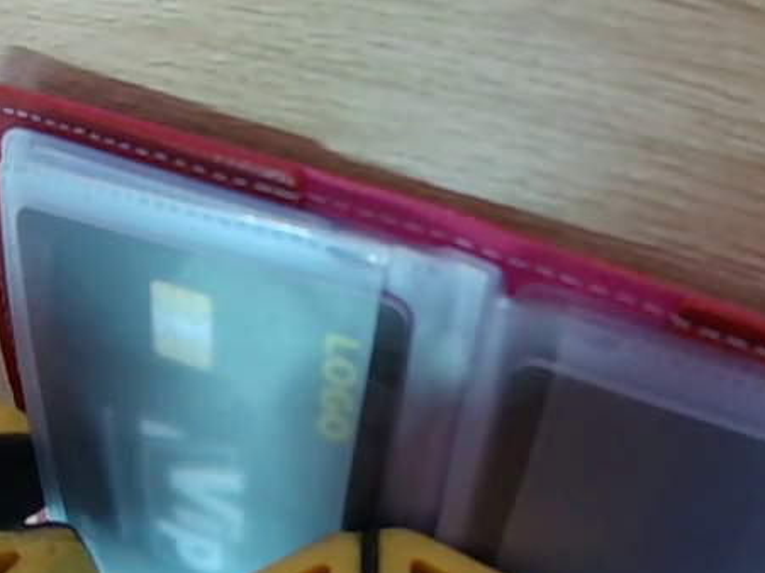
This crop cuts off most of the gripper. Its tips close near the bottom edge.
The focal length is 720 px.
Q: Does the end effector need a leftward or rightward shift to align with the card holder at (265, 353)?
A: Left.
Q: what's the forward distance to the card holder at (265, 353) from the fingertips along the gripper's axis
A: Around 8 mm.
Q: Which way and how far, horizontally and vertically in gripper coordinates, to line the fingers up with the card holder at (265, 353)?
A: Left by 14 mm, up by 32 mm.
